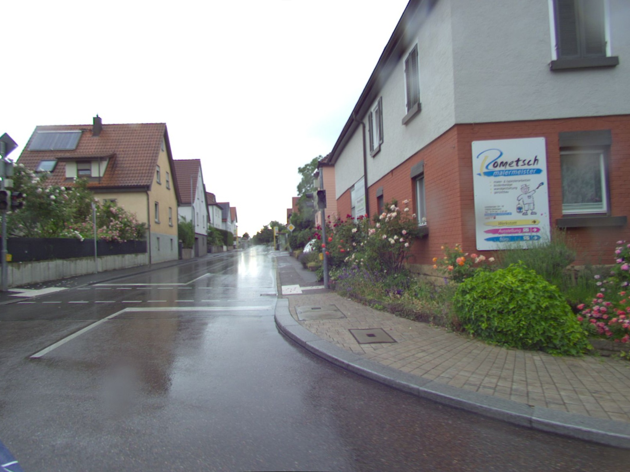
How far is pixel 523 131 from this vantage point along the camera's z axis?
753 cm

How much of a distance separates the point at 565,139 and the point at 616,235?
189 cm

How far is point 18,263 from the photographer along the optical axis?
12319 mm

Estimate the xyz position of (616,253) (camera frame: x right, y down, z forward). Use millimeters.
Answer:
(5320, 293, 7347)

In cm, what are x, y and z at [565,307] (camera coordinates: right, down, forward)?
(314, 88, 517)

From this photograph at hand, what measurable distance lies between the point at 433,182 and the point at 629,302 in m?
4.28

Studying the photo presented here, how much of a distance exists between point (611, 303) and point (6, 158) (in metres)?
17.0

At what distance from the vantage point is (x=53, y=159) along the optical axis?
26.6 m

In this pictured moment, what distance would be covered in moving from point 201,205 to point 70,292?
3362cm

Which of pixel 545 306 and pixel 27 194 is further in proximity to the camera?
pixel 27 194

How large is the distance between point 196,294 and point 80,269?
25.8 meters

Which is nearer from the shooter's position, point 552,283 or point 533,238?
point 552,283

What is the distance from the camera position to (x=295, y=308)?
37361 millimetres

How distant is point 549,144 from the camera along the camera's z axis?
751 cm

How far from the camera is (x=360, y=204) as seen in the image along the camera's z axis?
16.2m

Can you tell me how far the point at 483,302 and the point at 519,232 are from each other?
93.2 inches

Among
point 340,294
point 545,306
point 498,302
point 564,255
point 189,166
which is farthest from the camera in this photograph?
point 189,166

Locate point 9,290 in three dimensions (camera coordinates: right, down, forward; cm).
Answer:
(-950, 165, 1162)

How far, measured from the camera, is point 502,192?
7.50 metres

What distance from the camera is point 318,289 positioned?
40.2 ft

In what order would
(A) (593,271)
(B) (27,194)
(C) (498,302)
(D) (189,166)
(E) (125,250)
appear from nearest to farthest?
1. (C) (498,302)
2. (A) (593,271)
3. (B) (27,194)
4. (E) (125,250)
5. (D) (189,166)

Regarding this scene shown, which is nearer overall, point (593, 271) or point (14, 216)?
point (593, 271)

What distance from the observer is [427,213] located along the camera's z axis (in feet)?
32.7
